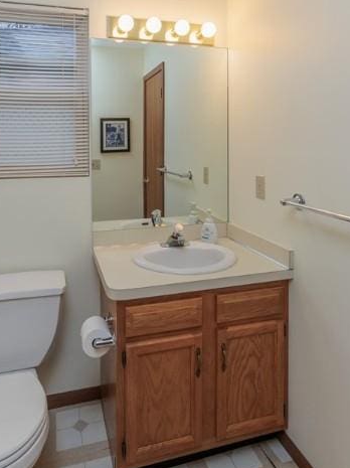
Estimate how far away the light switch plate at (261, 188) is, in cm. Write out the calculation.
Endpoints: (260, 175), (260, 199)
True span ≈ 12.4 cm
Apparent span = 199 - 175 = 24 px
Focal length ≈ 380 px
Depth = focal length × true span / apparent span = 380 × 12.4 / 24 = 196.3 cm
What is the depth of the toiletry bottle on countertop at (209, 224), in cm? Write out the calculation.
Endpoints: (209, 211), (209, 242)
True span ≈ 17.7 cm
Apparent span = 242 - 211 = 31 px
Depth = focal length × true span / apparent span = 380 × 17.7 / 31 = 217.0 cm
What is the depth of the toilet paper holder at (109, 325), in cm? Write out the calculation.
Endpoints: (104, 316), (104, 348)
True span ≈ 13.1 cm
Apparent span = 348 - 316 = 32 px
Depth = focal length × true span / apparent span = 380 × 13.1 / 32 = 155.6 cm
